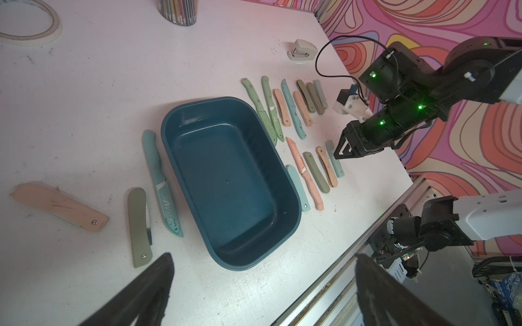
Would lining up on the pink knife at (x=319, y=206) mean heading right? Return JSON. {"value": true}
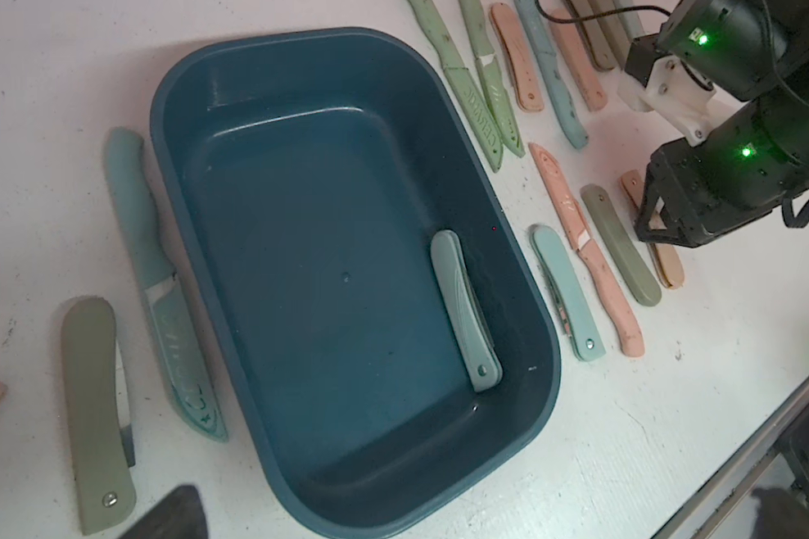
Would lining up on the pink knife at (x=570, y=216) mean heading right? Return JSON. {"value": true}
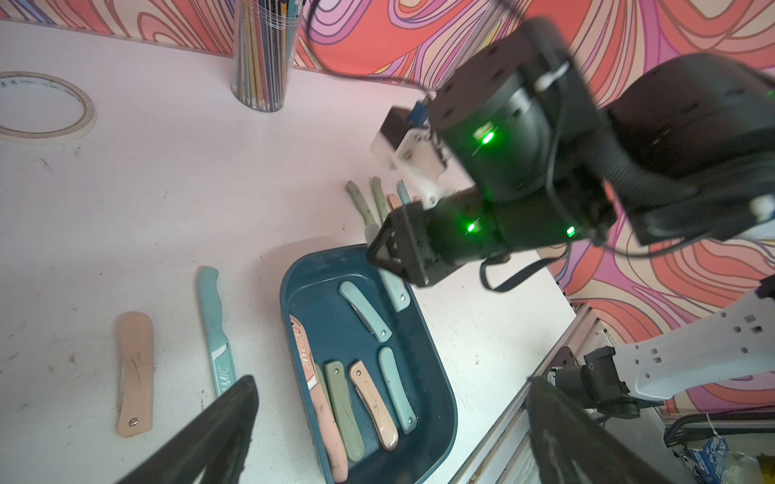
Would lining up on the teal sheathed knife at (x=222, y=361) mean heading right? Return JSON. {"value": false}
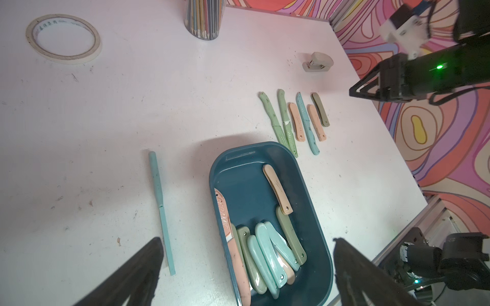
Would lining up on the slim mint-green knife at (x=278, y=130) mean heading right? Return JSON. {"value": true}
